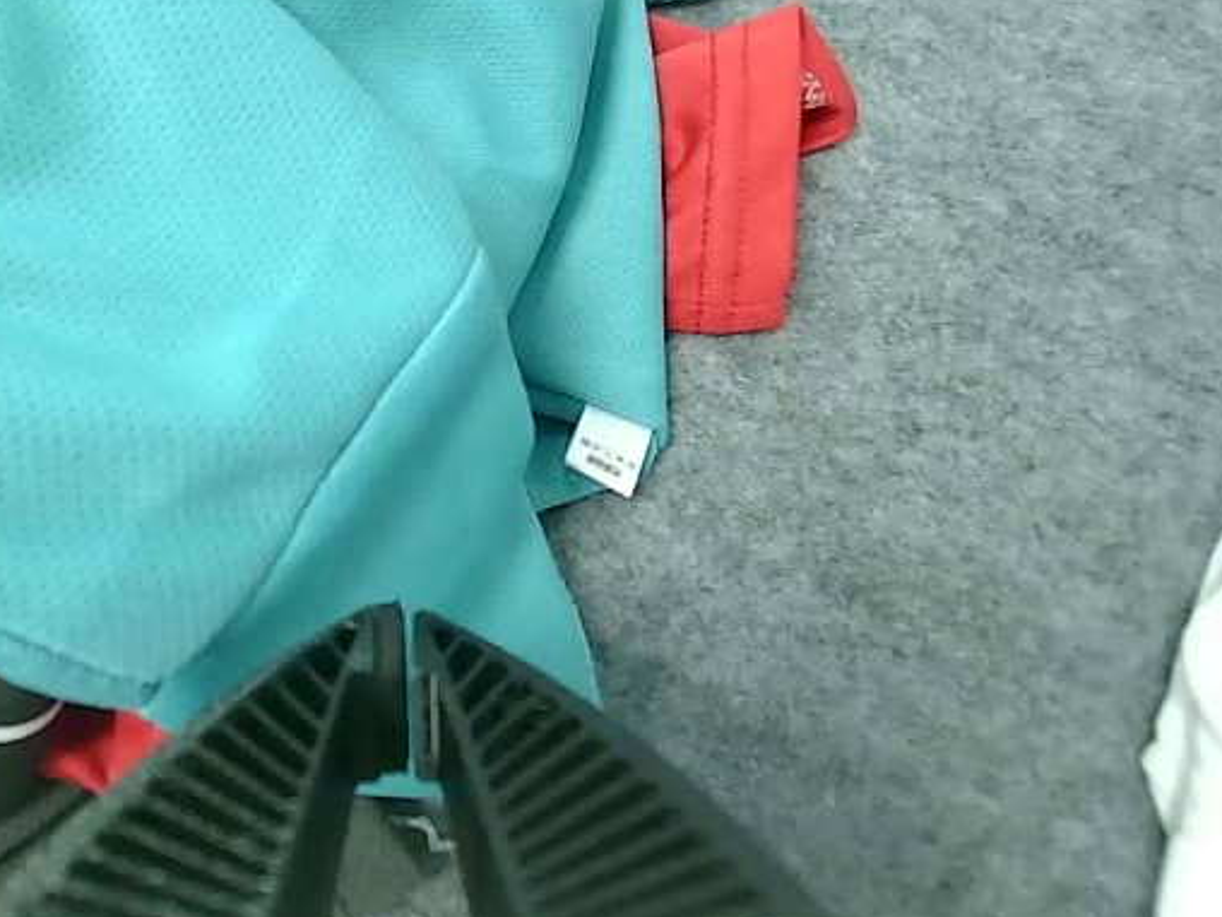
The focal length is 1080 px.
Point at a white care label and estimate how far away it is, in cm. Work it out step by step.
Location: (609, 451)
Edge pixels: (573, 437), (642, 465)
Span in the image = sqrt((642 - 573)**2 + (465 - 437)**2) = 74 px
True span ~ 1.3 cm
Distance from the camera = focal length * true span / span in the image = 1080 * 1.3 / 74 = 19.0 cm
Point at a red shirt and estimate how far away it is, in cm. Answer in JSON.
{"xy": [737, 162], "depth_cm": 21.0}
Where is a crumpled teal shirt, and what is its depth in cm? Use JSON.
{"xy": [133, 237], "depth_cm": 12.0}
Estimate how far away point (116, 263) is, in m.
0.118
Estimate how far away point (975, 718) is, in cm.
19.2
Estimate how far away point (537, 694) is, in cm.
11.1
